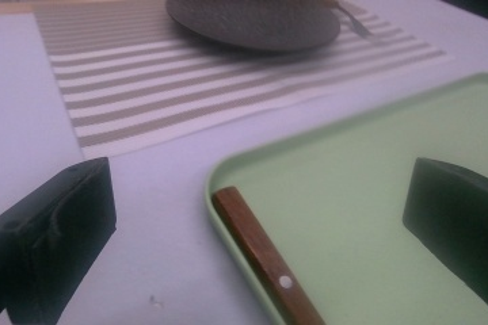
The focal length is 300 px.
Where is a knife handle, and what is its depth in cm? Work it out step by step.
Position in the image: (266, 260)
Edges: (253, 269), (278, 253)
Size in the image = √((278 - 253)² + (269 - 253)²) = 30 px
True size ≈ 1.5 cm
Depth = focal length × true size / size in the image = 300 × 1.5 / 30 = 15.0 cm
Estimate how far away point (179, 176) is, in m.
0.193
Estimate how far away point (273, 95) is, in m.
0.272
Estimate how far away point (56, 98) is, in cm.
23.4
